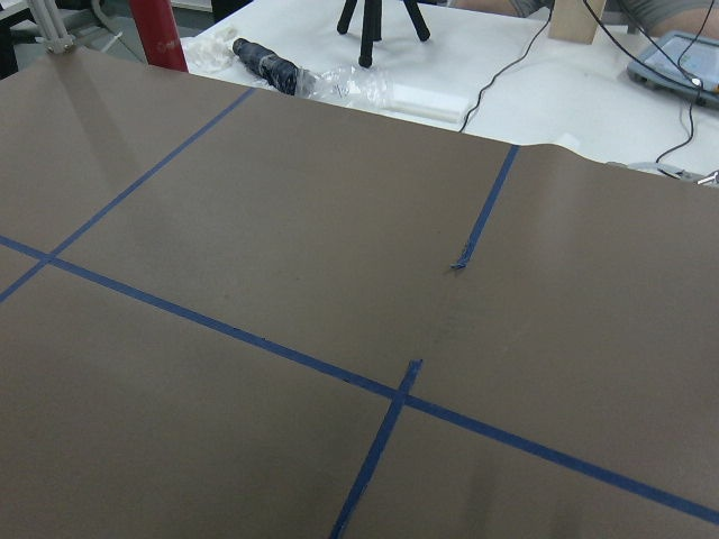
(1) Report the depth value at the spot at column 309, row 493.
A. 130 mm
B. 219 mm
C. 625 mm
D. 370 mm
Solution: D. 370 mm
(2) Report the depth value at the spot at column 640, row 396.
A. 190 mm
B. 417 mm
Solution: B. 417 mm
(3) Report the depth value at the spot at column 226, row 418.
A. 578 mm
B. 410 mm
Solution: B. 410 mm
